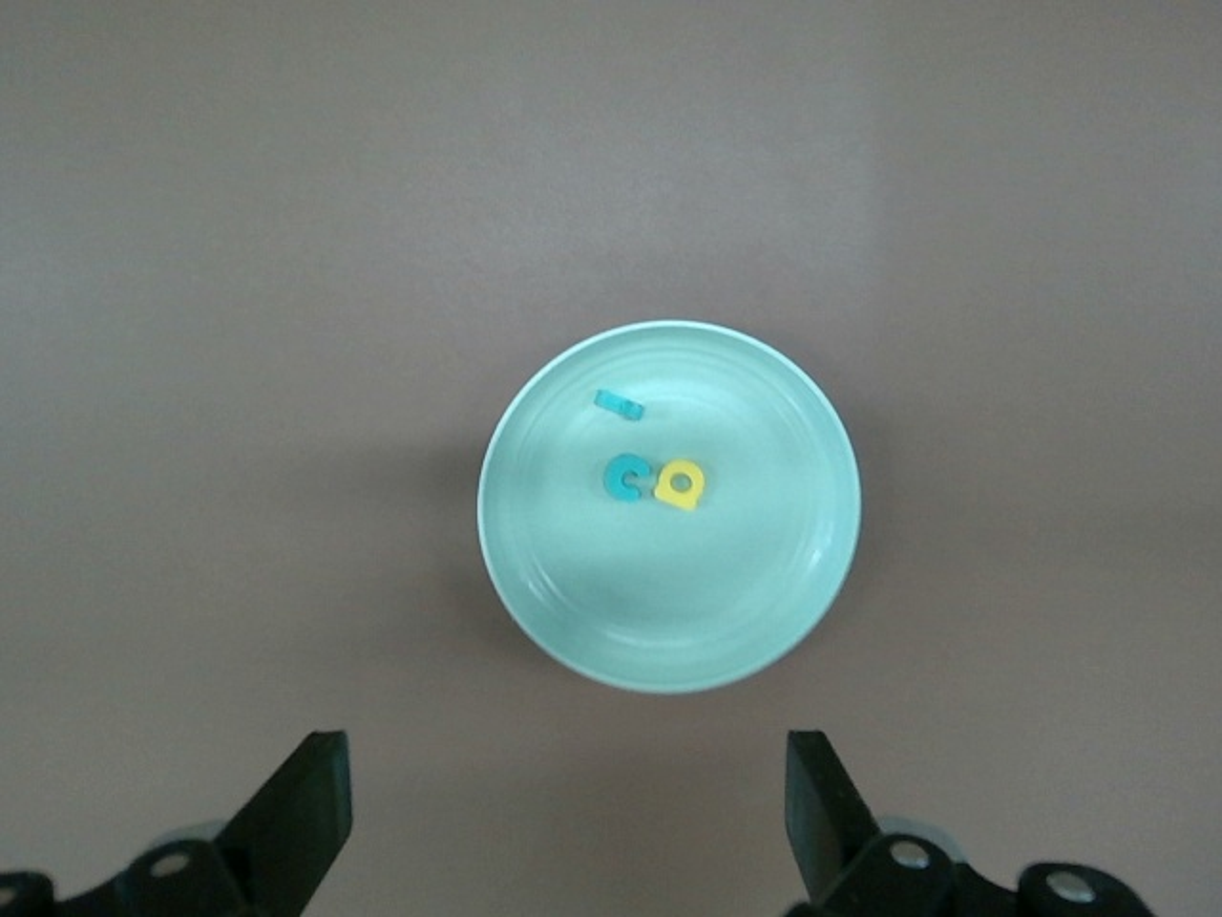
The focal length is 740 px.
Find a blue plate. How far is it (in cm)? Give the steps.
Position in the image: (652, 593)
Edge pixels: (535, 640), (802, 373)
Apparent size = sqrt((802 - 535)^2 + (640 - 373)^2) = 378 px
True size ≈ 19.5 cm
Distance from the camera = focal length * true size / apparent size = 740 * 19.5 / 378 = 38.2 cm
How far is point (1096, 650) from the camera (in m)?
0.43
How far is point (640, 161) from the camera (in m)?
0.37
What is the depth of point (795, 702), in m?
0.43
